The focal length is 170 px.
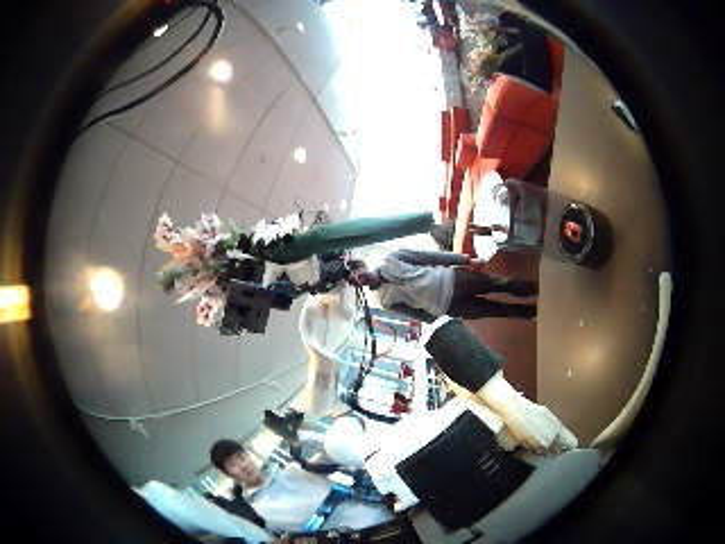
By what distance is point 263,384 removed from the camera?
1940 millimetres

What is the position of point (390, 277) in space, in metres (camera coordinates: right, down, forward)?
(0.243, 0.069, 1.220)

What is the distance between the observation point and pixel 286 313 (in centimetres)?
249.4

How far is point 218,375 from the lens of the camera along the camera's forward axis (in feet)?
4.33

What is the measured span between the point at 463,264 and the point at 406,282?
0.40 metres

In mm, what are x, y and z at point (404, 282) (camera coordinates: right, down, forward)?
(333, 99, 1180)

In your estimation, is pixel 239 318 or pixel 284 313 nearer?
pixel 239 318

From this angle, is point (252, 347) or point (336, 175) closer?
point (252, 347)

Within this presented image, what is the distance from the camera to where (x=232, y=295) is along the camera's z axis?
0.19 metres

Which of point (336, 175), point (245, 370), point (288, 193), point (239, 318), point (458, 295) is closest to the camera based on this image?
point (239, 318)

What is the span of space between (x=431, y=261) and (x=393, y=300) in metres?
0.40

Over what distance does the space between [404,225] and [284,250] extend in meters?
0.16

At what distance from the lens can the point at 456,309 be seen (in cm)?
102.3

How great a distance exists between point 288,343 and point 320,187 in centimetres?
290.7

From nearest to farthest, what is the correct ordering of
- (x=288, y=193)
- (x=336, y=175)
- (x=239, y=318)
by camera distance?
(x=239, y=318) → (x=288, y=193) → (x=336, y=175)

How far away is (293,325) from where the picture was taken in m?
2.63

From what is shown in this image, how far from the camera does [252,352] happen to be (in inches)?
72.29

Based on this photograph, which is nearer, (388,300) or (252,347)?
(388,300)

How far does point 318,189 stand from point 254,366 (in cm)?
312.4

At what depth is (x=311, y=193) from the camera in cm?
288.8

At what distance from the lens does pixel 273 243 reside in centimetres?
22.6

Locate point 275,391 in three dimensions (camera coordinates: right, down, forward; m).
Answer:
(-1.262, 1.897, 2.121)

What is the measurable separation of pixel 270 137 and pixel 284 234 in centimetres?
276.7
